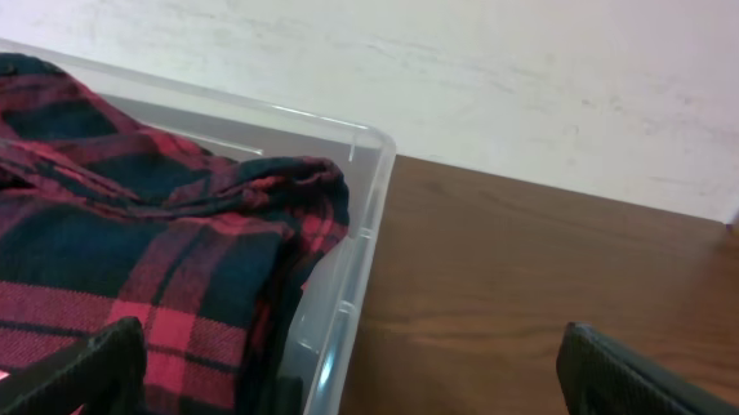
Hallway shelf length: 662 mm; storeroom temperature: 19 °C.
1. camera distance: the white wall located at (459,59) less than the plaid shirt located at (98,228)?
no
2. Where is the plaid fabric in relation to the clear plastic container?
Inside it
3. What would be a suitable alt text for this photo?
Red and dark plaid fabric in a clear plastic bin on a brown wooden surface.
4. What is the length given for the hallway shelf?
The hallway shelf is listed as 662 mm long.
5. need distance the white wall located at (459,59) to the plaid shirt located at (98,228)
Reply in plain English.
The Euclidean distance from the white wall located at (459,59) to the plaid shirt located at (98,228) measures 50.0 cm.
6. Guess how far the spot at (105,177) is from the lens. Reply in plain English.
The range from the camera to the spot at (105,177) is 20.1 cm.
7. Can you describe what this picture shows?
A clear plastic bin holding red and dark plaid fabric sits on a brown wooden surface in front of a white wall, with dark gripper tips at the lower edges.
